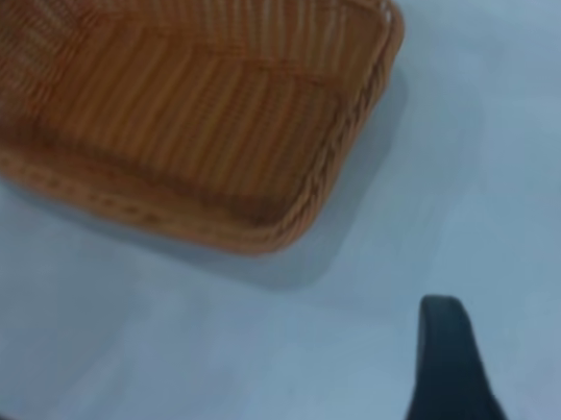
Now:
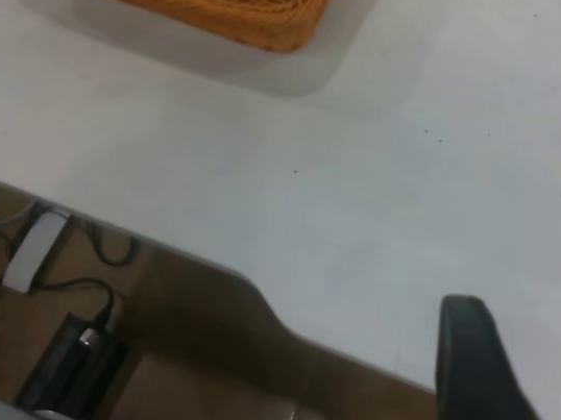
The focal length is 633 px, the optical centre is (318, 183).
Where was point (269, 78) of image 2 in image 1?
[260, 268]
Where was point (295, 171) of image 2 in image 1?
[291, 390]
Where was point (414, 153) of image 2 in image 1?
hidden
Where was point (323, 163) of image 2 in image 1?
[323, 379]
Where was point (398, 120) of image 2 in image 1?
[408, 321]
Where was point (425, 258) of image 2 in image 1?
out of view
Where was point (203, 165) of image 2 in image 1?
[186, 383]
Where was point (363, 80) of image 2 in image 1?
[366, 270]
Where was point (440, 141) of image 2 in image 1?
hidden
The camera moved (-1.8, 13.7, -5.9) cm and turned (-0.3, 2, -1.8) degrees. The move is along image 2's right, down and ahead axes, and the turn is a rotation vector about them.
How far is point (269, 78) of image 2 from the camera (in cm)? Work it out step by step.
Same point in image 1: (260, 268)
Lens distortion: small
Without the rotation = (260, 268) rotated by (0.3, -2, 1.8) degrees = (235, 263)
Shift in y = 263 − 78 = 185 px
Pixels from centre = 263 − 183 = 80 px
Depth = (focal length × move down − pixels from centre × move ahead) / shift = (633 × 13.7 − 80 × (-5.9)) / 185 = (8672.1 − (-472)) / 185 = 9144.1 / 185 = 49.4 cm
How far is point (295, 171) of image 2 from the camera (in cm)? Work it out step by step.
Same point in image 1: (291, 390)
Lens distortion: small
Without the rotation = (291, 390) rotated by (0.3, -2, 1.8) degrees = (262, 386)
Shift in y = 386 − 171 = 215 px
Pixels from centre = 386 − 183 = 203 px
Depth = (focal length × move down − pixels from centre × move ahead) / shift = (633 × 13.7 − 203 × (-5.9)) / 215 = (8672.1 − (-1197.7)) / 215 = 9869.8 / 215 = 45.9 cm
